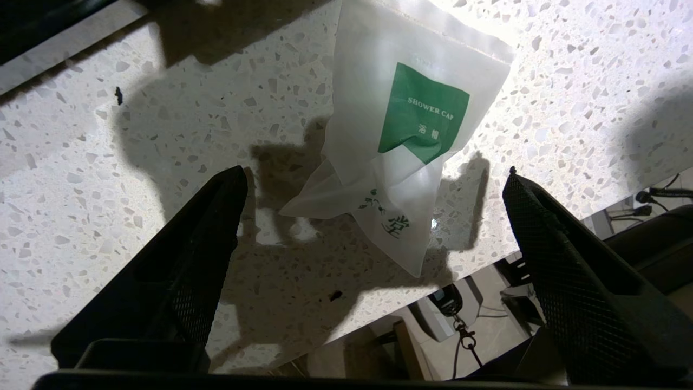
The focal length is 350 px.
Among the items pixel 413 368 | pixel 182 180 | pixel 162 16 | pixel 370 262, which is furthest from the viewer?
pixel 413 368

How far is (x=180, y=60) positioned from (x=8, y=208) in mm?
88

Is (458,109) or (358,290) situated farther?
(358,290)

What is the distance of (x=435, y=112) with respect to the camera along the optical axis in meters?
0.110

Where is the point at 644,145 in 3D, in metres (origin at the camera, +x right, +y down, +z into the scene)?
(0.128, -0.023, 0.151)

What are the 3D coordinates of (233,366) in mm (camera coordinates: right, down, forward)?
(-58, 85, 176)

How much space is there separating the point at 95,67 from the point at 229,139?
4.9cm

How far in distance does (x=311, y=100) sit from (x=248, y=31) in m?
0.030

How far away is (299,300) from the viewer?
0.164m

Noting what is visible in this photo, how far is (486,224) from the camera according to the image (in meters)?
0.158

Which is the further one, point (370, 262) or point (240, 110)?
point (370, 262)

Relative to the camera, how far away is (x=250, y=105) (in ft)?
0.416

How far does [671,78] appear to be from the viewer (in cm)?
14.0

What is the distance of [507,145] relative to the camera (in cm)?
14.4

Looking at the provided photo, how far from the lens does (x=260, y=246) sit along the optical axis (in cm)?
15.0

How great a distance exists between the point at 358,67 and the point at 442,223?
8.0cm

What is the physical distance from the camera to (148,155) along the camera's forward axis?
13.0 centimetres

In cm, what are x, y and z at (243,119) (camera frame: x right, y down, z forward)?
(-3.8, -2.9, 12.9)

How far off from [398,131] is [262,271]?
88 millimetres

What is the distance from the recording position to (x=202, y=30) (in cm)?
11.6

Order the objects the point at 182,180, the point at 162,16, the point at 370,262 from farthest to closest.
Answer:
the point at 370,262 > the point at 182,180 > the point at 162,16

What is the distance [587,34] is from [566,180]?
59 millimetres

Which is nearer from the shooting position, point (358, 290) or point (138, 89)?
point (138, 89)
